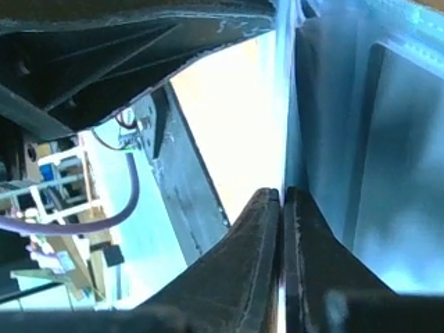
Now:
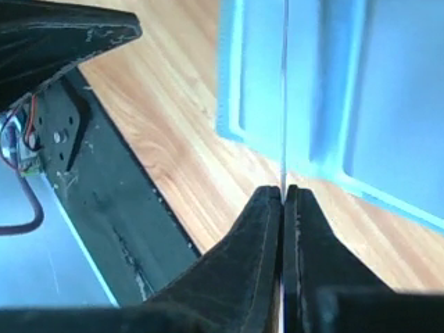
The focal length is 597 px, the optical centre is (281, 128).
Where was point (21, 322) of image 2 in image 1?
on the gripper
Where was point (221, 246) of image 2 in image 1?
on the gripper
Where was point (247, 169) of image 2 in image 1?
hidden
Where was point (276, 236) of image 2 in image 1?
on the gripper
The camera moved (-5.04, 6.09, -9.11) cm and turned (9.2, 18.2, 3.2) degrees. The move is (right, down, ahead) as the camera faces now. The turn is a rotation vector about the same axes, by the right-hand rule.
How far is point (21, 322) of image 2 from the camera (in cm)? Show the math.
In image 1: it moves with the camera, so can't triangulate
Depth ≈ 3.3 cm
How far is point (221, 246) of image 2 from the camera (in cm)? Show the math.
In image 1: it moves with the camera, so can't triangulate
Depth ≈ 10.2 cm
